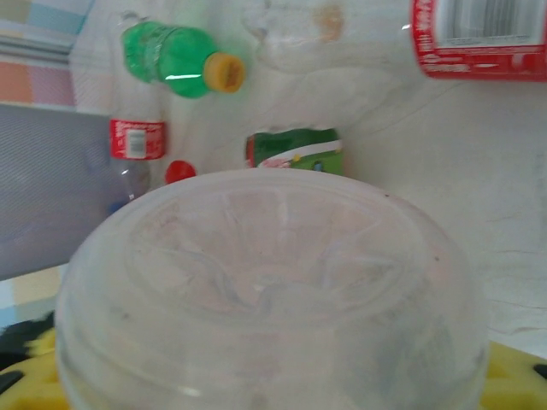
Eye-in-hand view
| the spot at (69, 77) camera depth | 80.1 cm |
| depth to the spot at (91, 169) | 44.4 cm |
| est. distance the spot at (69, 77) to the spot at (91, 169) | 50.6 cm |
| true distance the spot at (267, 114) to the spot at (61, 201) | 28.7 cm |
| the spot at (361, 122) or the spot at (61, 201) in front | the spot at (361, 122) |
| the spot at (306, 133) distance to camera | 19.3 cm |
